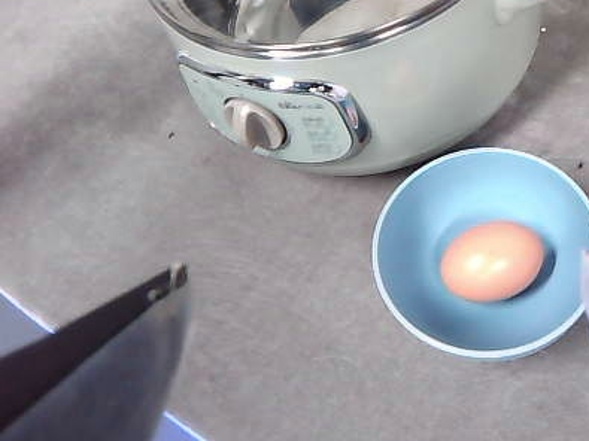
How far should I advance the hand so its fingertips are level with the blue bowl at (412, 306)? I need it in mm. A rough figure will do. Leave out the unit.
193
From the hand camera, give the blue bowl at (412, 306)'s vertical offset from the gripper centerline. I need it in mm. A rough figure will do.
down 136
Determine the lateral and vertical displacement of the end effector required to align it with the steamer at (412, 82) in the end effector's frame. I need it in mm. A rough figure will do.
right 11; down 24
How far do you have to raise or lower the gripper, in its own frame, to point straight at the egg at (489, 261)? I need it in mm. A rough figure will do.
down 115
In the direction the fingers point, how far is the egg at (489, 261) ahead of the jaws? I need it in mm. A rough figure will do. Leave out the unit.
203
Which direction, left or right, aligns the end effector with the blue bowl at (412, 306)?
right
